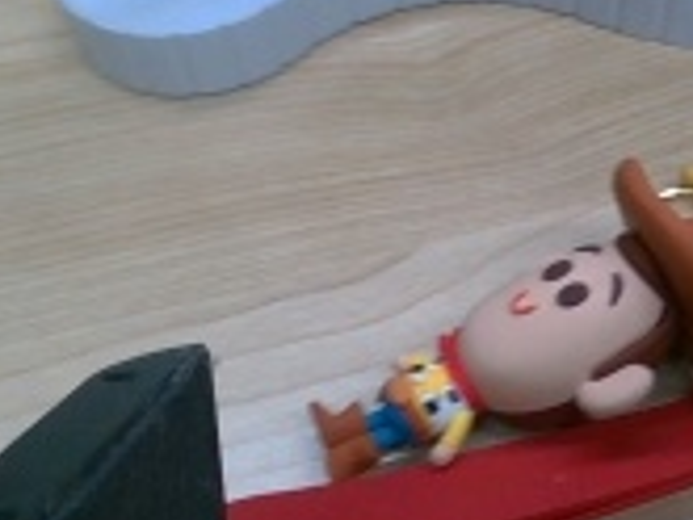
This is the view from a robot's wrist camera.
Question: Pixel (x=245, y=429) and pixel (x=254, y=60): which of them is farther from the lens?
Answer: pixel (x=254, y=60)

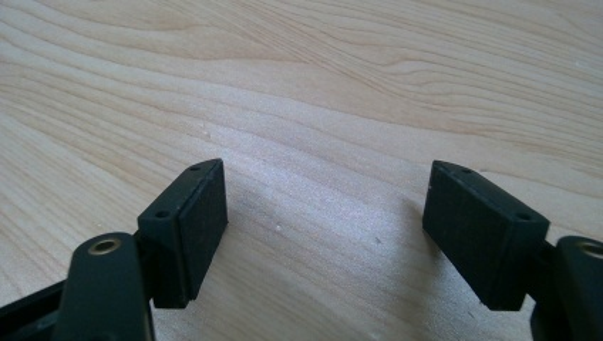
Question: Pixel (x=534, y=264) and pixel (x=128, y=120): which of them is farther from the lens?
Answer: pixel (x=128, y=120)

